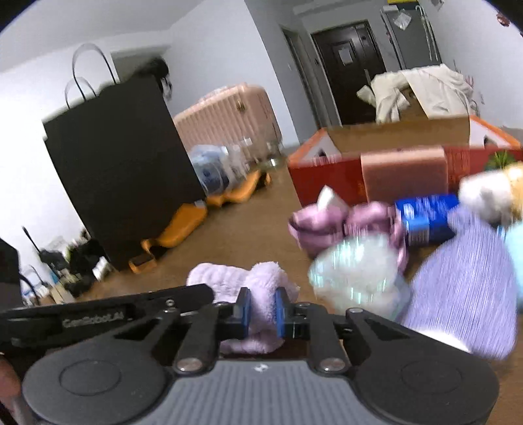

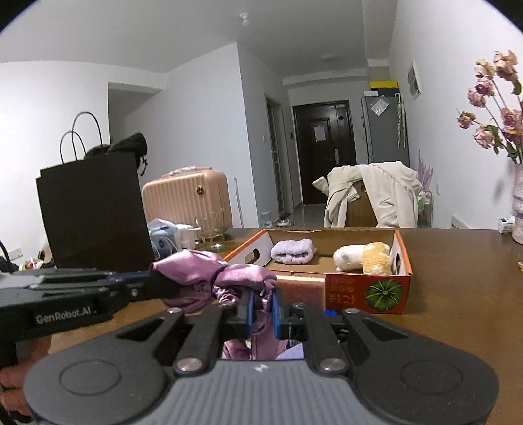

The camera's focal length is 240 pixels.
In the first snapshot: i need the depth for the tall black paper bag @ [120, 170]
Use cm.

38.2

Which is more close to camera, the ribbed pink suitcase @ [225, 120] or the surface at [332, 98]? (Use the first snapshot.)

ribbed pink suitcase @ [225, 120]

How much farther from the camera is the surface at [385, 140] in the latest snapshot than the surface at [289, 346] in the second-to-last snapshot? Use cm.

250.4

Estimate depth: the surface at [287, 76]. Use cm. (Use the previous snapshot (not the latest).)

263.9

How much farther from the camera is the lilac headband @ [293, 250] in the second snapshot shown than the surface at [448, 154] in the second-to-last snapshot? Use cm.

35.9

